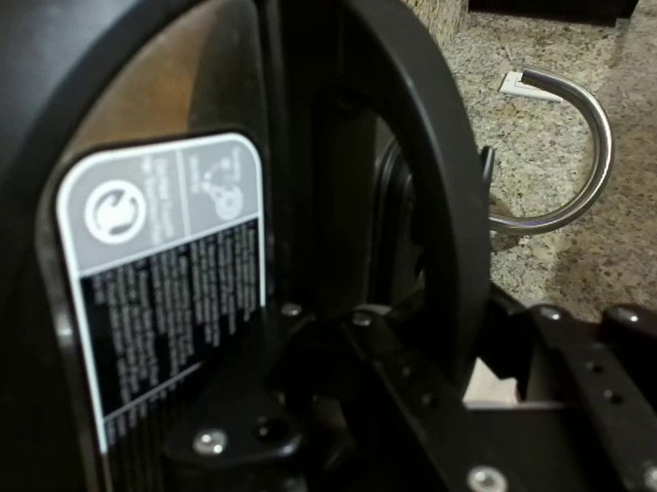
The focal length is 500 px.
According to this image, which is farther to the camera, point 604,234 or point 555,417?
point 604,234

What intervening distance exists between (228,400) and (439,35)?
1009 millimetres

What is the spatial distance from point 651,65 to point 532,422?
3.442ft

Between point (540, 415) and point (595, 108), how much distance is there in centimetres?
59.6

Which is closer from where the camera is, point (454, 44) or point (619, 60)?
point (619, 60)

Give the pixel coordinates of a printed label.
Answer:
(170, 273)

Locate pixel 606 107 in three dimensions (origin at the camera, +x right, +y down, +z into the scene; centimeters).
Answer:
(48.3, -24.2, 84.3)

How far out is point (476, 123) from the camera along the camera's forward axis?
87.4cm

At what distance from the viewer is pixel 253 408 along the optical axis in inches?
3.85

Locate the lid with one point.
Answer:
(225, 102)

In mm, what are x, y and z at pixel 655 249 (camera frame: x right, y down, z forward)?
(436, 5, 639)

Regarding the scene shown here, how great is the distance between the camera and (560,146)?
799 millimetres

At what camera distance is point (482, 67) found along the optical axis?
3.216 ft

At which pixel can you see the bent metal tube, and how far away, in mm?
(598,150), 591 mm

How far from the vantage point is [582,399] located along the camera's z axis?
9.1 centimetres

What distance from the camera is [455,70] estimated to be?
0.99 metres

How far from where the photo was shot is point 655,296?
23.45 inches

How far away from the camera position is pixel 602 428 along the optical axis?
0.08 m

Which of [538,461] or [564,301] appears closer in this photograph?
[538,461]

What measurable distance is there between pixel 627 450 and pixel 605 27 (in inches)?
46.06
